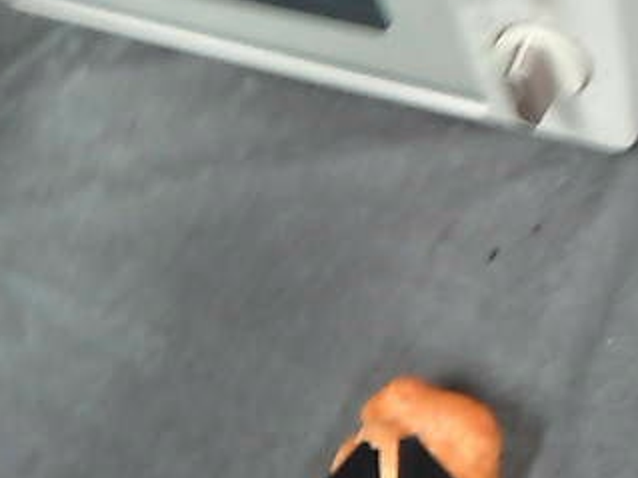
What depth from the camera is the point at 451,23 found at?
1.113ft

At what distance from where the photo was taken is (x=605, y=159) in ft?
1.274

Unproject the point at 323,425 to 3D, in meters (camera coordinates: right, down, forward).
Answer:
(0.002, 0.078, 0.376)

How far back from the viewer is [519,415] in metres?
0.349

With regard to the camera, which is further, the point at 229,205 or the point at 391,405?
the point at 229,205

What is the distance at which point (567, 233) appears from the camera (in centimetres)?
37.8

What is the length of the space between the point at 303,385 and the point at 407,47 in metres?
0.150

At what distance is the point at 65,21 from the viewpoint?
1.810ft

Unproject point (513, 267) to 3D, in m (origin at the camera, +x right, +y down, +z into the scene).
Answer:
(0.083, 0.012, 0.379)

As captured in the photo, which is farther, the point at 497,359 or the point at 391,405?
the point at 497,359

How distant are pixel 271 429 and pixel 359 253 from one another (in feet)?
0.287

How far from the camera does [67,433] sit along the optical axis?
416 millimetres

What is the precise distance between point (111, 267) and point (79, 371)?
5.4cm

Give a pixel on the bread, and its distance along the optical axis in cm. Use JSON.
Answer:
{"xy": [465, 441], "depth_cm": 31.8}

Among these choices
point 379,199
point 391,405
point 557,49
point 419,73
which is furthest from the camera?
point 379,199

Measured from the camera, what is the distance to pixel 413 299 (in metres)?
0.389

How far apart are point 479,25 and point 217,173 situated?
17.7 cm

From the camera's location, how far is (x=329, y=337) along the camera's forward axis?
0.394m
